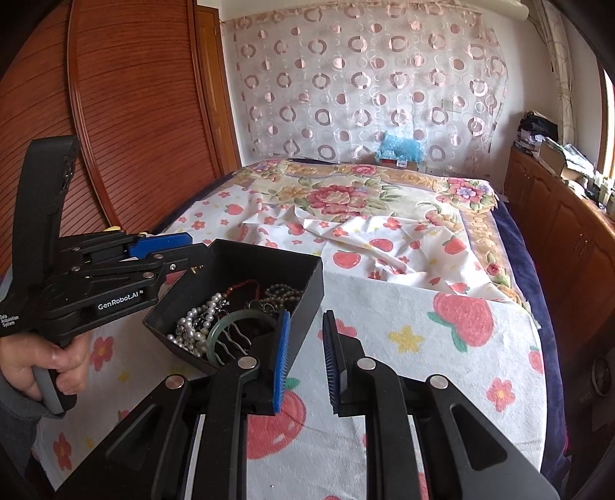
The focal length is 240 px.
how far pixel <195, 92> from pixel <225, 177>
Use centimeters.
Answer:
53.9
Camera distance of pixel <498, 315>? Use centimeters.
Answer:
19.5
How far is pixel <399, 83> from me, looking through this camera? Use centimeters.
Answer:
132.2
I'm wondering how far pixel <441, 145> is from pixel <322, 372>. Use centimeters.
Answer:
194.5
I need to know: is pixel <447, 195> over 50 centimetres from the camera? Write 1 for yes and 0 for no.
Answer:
1
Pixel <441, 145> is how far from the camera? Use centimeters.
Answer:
149.1
